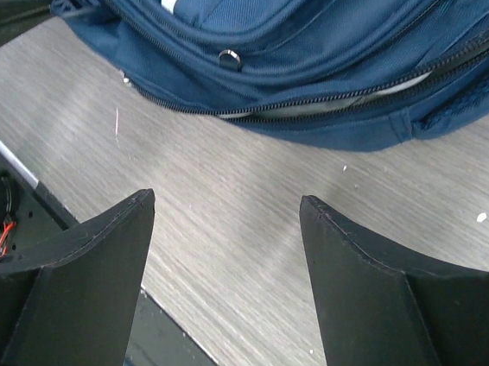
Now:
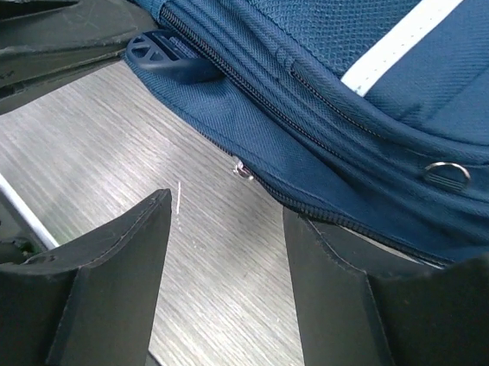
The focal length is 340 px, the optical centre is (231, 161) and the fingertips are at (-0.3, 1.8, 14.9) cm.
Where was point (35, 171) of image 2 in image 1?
[8, 115]
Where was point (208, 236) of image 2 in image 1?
[139, 148]
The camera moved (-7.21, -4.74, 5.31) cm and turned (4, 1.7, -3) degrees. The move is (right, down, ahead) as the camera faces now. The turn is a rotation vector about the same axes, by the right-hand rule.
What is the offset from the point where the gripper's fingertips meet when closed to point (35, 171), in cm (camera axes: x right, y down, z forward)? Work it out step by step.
Match in image 1: (8, 115)
Lens distortion: small
With the camera's turn undone = (8, 115) rotated by (-4, -1.7, 3) degrees = (-3, 126)
Shift in y = 126 − 171 = -45 px
Pixels from centre = 126 − 161 = -35 px
Depth = (focal length × move down − pixels from centre × move ahead) ÷ shift = (340 × (-4.74) − (-35) × 5.31) ÷ (-45) = (-1611.6 − (-185.85)) ÷ (-45) = -1425.75 ÷ (-45) = 31.7 cm
Right of the camera ≈ -18.6 cm
Down from the camera ≈ 1.0 cm
Offset = (right, down, depth) − fingertips = (-18.6, 1.0, 31.7) − (-0.3, 1.8, 14.9) = (-18.3, -0.8, 16.8) cm
Between the fingers? no
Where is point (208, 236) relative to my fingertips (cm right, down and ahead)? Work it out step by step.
Match in image 1: (139, 148)
Lens distortion: small
With the camera's turn undone = (139, 148) rotated by (-4, -1.7, 3) degrees = (128, 167)
Shift in x = 128 − 208 = -80 px
Pixels from centre = 128 − 231 = -103 px
Depth = (focal length × move right − pixels from centre × move ahead) ÷ shift = (340 × (-7.21) − (-103) × 5.31) ÷ (-80) = (-2451.4 − (-546.93)) ÷ (-80) = -1904.47 ÷ (-80) = 23.8 cm
Right of the camera = (x − centre x) × depth ÷ focal length = (208 − 231) × 23.8 ÷ 340 = -1.6 cm
Down from the camera = (y − centre y) × depth ÷ focal length = (236 − 161) × 23.8 ÷ 340 = 5.2 cm
Offset = (right, down, depth) − fingertips = (-1.6, 5.2, 23.8) − (-0.3, 1.8, 14.9) = (-1.3, 3.4, 8.9) cm
Between the fingers? no
